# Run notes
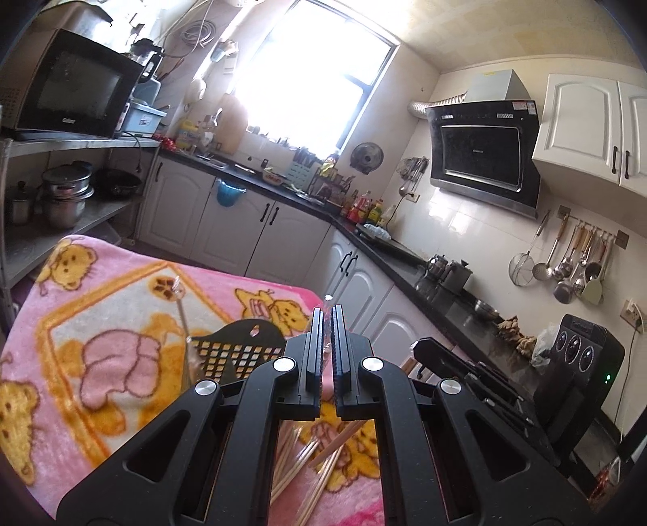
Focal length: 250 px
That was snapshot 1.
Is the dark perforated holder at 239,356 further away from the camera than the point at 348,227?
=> No
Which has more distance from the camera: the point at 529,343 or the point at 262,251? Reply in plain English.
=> Probably the point at 262,251.
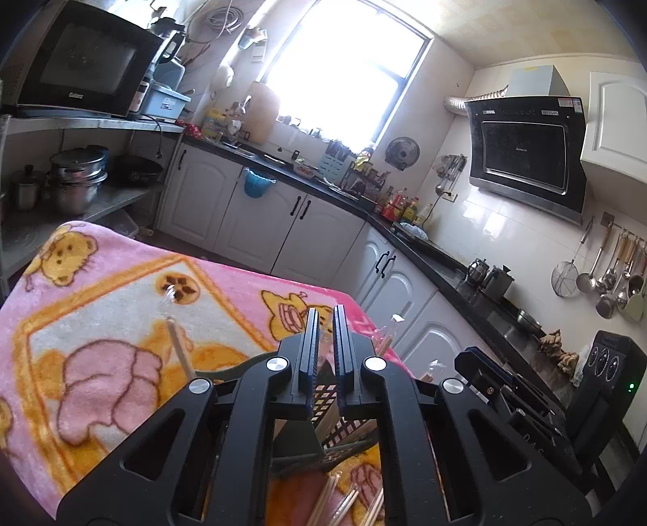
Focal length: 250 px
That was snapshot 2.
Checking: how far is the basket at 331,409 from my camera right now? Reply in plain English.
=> The depth is 23.5 centimetres.
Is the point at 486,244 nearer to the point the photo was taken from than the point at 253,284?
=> No
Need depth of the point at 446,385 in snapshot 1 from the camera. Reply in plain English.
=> About 6.4 centimetres.
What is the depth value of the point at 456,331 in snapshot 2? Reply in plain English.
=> I'd estimate 68.8 centimetres.
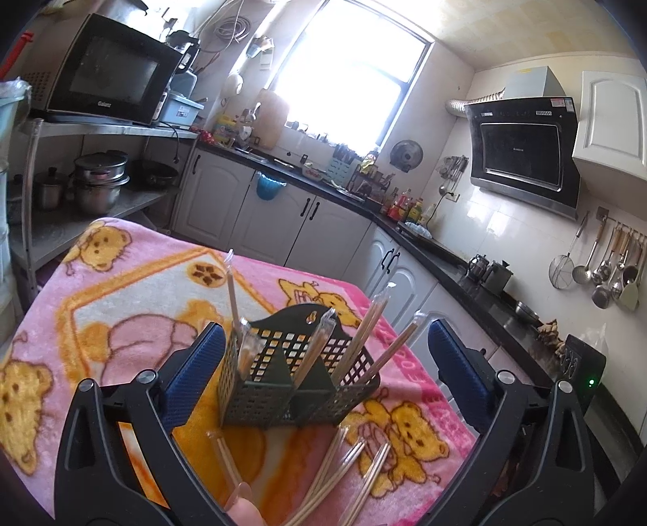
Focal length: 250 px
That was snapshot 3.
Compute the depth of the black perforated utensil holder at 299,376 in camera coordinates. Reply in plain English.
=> Its depth is about 21.9 centimetres.
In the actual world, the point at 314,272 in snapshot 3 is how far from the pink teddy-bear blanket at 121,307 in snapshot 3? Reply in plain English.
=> 147.6 centimetres
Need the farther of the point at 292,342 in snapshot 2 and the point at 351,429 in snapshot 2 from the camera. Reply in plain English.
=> The point at 351,429 in snapshot 2 lies farther out.
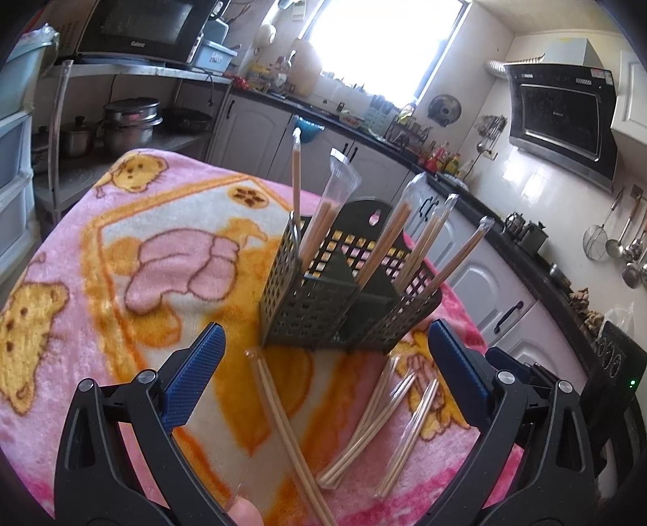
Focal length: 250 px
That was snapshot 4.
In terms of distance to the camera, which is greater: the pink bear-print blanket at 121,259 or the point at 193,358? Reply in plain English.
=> The pink bear-print blanket at 121,259, by depth.
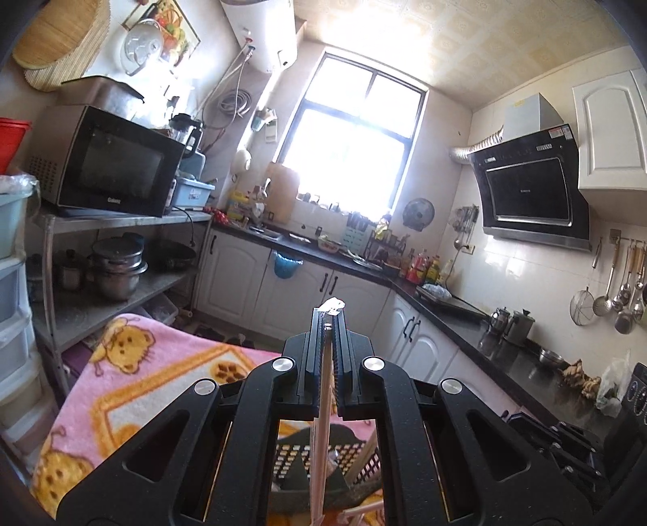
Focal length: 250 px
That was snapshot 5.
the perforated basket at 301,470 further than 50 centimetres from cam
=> No
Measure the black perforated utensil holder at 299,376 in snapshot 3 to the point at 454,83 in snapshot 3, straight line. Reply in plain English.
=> About 276.9 centimetres.
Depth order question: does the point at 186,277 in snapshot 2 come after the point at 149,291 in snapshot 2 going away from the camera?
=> Yes
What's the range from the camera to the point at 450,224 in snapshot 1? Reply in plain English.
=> Close to 147.7 centimetres.
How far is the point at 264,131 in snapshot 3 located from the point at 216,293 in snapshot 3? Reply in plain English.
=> My estimate is 171.8 centimetres.
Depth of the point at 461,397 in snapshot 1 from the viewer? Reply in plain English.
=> Depth: 5.7 centimetres.
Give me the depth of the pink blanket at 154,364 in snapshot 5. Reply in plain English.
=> The depth is 40.9 centimetres.
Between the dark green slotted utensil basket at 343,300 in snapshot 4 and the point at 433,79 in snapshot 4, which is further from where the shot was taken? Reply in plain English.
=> That's the point at 433,79 in snapshot 4.
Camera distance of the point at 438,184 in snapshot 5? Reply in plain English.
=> The point at 438,184 in snapshot 5 sits about 209.3 centimetres away.
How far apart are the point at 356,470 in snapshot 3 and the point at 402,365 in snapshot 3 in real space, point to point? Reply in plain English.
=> I'd say 31.3 centimetres.
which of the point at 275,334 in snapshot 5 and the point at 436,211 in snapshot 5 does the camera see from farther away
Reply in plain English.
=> I'd go with the point at 436,211 in snapshot 5.
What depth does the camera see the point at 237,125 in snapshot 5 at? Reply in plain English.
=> Around 160.9 centimetres.
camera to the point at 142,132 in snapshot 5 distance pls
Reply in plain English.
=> Around 50.1 centimetres.
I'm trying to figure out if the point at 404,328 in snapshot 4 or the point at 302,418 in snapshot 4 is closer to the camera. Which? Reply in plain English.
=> The point at 302,418 in snapshot 4 is closer to the camera.
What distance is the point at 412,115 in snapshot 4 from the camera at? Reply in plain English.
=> The camera is 171.6 centimetres from the point at 412,115 in snapshot 4.
